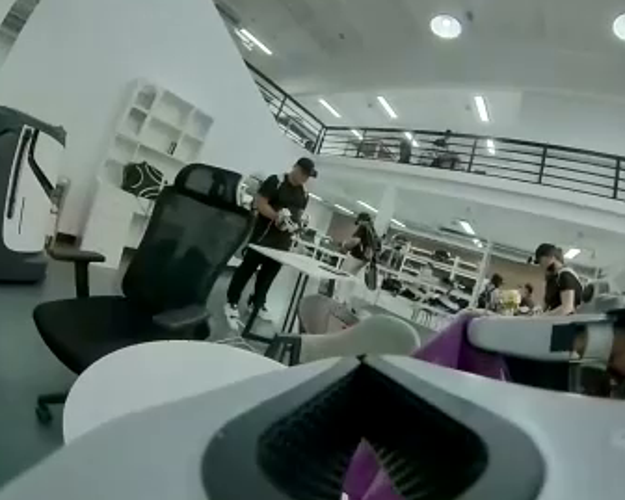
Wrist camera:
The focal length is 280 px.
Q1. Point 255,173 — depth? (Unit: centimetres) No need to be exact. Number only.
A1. 414

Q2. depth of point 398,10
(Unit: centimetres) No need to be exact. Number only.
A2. 452

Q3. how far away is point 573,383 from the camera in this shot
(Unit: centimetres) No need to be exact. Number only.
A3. 14

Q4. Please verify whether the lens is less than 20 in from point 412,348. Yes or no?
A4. No.

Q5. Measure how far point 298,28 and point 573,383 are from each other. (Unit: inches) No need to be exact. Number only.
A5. 318

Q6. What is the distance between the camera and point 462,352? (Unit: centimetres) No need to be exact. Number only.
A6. 20

